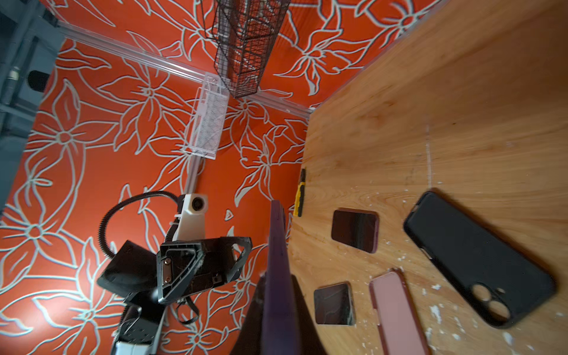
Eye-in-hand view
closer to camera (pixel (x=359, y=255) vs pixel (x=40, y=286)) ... pixel (x=359, y=255)
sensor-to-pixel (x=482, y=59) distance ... 10.8 inches
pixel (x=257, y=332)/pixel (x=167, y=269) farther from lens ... pixel (x=167, y=269)
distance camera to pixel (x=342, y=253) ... 18.6 inches
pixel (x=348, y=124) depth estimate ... 22.4 inches
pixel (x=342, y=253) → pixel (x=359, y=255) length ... 2.4 inches
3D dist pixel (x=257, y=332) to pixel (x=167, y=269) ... 9.4 inches
